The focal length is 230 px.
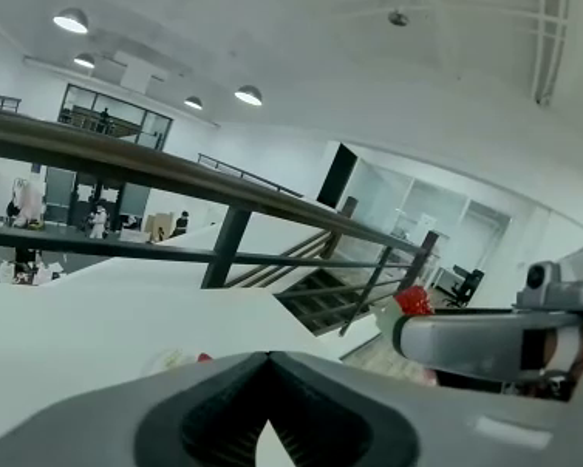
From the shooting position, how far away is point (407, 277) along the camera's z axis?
3.131 m

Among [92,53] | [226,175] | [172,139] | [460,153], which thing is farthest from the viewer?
[172,139]

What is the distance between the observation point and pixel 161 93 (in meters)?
4.923

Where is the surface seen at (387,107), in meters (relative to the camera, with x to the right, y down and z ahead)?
(1.567, -2.027, 3.437)

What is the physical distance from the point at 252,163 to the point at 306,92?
2.042 meters

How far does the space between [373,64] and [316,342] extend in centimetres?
457.7

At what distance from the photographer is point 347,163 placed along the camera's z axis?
4912 mm

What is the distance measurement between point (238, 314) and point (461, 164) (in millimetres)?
3590

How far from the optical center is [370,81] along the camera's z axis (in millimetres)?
3558

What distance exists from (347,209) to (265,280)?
189.5 cm

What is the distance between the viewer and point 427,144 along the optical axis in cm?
310.8

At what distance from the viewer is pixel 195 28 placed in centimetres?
335.5

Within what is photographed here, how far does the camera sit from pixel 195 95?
212.43 inches

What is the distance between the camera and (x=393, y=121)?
339.1 cm

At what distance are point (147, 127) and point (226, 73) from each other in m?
2.604

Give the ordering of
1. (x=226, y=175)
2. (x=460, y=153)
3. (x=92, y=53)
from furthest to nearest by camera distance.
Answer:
(x=92, y=53) → (x=460, y=153) → (x=226, y=175)

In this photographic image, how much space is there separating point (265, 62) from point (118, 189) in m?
4.829

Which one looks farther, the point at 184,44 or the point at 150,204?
the point at 150,204

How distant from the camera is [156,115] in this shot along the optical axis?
5.371 metres

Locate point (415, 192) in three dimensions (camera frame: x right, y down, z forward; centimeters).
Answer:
(279.6, -93.0, 500.0)

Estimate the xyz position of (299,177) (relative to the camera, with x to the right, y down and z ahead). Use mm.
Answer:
(168, -1171, 4789)

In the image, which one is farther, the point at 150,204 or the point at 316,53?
the point at 150,204

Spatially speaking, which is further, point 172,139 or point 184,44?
point 172,139
